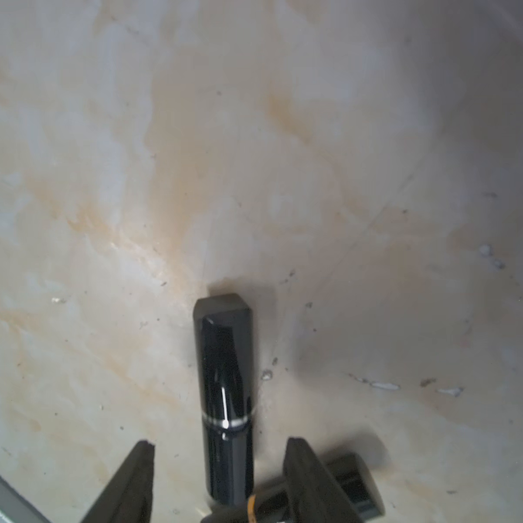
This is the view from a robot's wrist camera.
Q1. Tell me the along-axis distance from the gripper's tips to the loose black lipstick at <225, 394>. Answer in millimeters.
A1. 9

